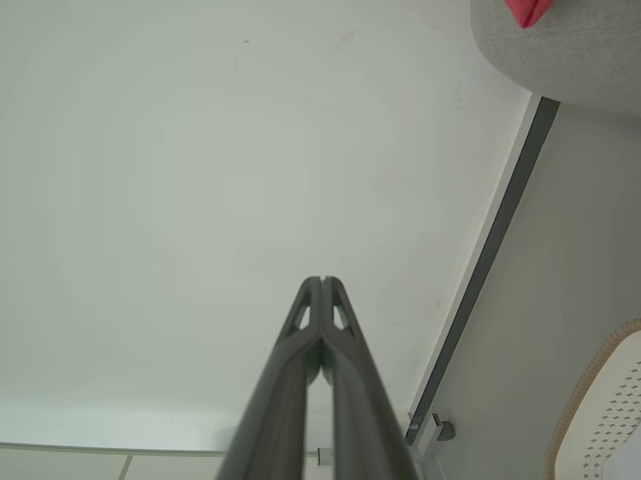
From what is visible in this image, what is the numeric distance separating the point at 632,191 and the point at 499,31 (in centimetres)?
36.8

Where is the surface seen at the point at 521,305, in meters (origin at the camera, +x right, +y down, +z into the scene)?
(0.436, 0.142, 0.687)

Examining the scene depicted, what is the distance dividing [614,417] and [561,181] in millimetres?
423

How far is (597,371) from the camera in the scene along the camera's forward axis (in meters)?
0.368

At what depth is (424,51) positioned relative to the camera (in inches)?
23.13

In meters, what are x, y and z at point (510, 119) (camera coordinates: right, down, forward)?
(0.372, -0.236, 0.646)

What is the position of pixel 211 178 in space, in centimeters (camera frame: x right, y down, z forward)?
(-21.9, -12.4, 67.5)

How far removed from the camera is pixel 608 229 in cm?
50.8

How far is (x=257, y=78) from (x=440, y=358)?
862mm

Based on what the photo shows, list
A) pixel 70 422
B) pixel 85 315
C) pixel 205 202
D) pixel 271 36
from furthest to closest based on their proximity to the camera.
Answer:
pixel 70 422 → pixel 85 315 → pixel 205 202 → pixel 271 36

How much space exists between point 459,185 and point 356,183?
222 millimetres

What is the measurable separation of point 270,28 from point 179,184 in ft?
1.091

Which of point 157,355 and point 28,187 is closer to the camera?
point 28,187

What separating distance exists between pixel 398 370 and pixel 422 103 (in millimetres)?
745

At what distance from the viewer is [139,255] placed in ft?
2.454

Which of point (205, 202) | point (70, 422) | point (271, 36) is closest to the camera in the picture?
point (271, 36)

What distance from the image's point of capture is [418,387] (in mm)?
1002

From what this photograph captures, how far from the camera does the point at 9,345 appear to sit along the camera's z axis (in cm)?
85.4

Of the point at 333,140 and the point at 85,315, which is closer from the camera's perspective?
the point at 333,140

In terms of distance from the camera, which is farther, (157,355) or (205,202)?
(157,355)

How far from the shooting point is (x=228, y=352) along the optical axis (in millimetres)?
904

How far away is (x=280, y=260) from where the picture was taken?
2.534 feet

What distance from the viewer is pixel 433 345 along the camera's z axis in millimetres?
929
